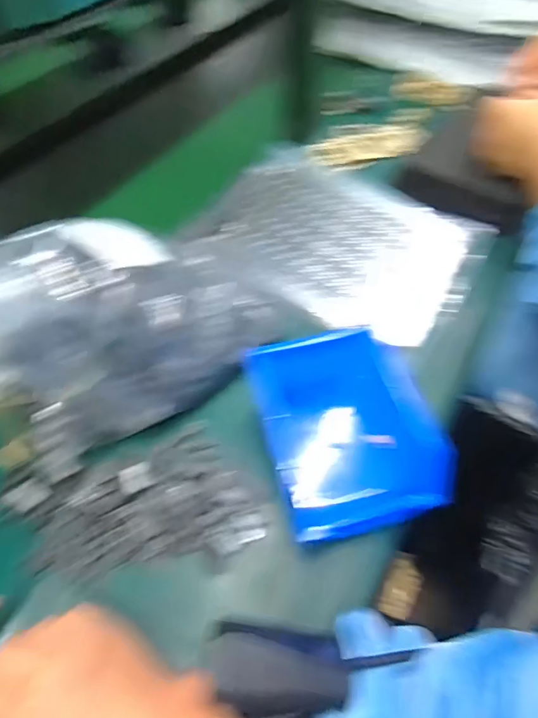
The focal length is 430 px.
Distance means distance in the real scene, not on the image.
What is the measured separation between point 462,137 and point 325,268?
22.9cm

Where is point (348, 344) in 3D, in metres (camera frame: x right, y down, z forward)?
(0.064, -0.011, 0.347)

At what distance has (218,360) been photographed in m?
0.366

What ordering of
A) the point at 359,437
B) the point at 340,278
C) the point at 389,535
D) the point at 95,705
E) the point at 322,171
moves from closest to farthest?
the point at 95,705 < the point at 389,535 < the point at 359,437 < the point at 340,278 < the point at 322,171

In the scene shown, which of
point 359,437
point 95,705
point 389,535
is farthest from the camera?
point 359,437

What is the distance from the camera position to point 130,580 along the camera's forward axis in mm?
304

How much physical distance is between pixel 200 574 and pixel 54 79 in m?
0.791

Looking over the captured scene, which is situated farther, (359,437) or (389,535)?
(359,437)

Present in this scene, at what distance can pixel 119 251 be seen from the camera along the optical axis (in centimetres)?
33.4

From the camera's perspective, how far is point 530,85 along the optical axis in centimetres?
50.5

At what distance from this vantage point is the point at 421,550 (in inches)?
27.33

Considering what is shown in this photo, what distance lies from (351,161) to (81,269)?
400mm

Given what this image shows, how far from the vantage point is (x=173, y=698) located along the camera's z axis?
0.223 m

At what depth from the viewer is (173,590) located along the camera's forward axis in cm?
31.5

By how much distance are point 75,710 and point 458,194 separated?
1.826 ft

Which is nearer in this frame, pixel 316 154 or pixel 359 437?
pixel 359 437

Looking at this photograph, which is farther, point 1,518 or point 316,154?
point 316,154

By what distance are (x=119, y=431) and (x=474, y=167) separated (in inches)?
18.35

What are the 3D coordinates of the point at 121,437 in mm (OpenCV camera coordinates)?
(-117, 63, 344)

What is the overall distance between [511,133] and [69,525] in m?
0.548

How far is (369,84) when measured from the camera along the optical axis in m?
0.663

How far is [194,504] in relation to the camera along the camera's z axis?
1.057 feet

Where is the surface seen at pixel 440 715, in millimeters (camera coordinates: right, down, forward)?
(78, 162, 198)
